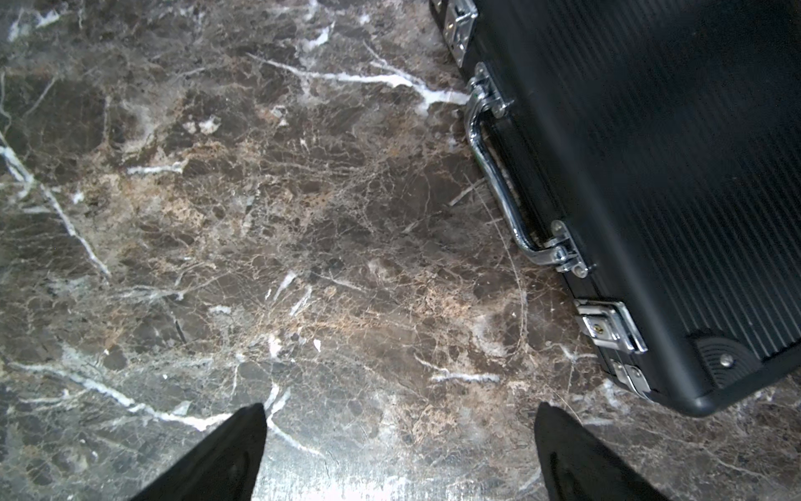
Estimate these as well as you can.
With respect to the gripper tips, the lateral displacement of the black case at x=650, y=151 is 13.1 cm to the right.
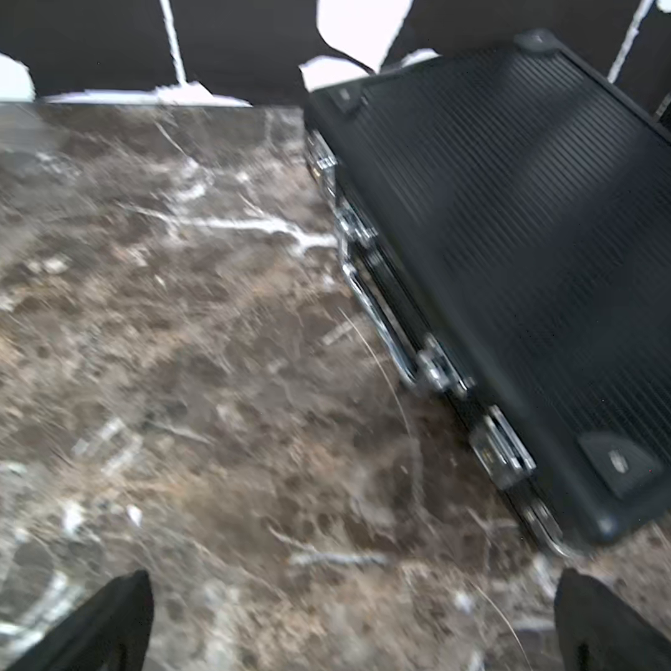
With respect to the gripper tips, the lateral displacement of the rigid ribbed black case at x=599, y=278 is 12.5 cm to the right.
